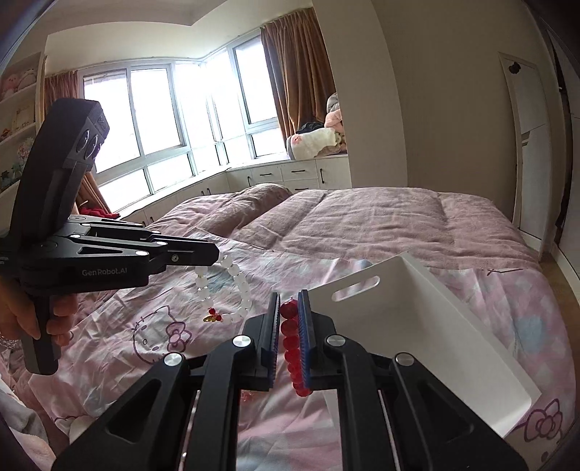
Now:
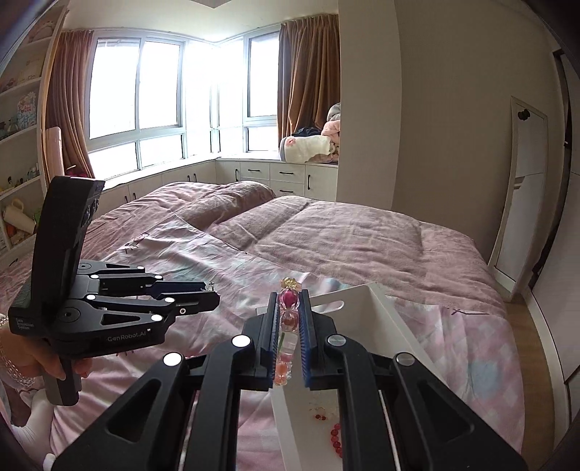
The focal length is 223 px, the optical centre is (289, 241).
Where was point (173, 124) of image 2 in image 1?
[177, 145]
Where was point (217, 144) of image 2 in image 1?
[224, 156]
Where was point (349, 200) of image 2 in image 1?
[365, 185]
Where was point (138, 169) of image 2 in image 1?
[151, 193]
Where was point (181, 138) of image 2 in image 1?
[187, 156]
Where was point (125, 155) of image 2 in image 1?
[136, 182]
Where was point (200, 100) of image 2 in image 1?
[199, 116]
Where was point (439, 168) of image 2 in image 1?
[446, 138]
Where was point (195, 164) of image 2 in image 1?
[207, 179]
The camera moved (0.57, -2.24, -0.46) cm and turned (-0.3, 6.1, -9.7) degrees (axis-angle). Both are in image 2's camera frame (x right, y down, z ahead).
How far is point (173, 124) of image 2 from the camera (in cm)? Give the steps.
Same point in image 1: (177, 145)
Lens distortion: too large to triangulate
Estimated depth ≈ 223.2 cm
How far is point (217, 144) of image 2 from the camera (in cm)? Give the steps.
Same point in image 1: (224, 156)
Lens distortion: too large to triangulate
Estimated depth ≈ 287.8 cm
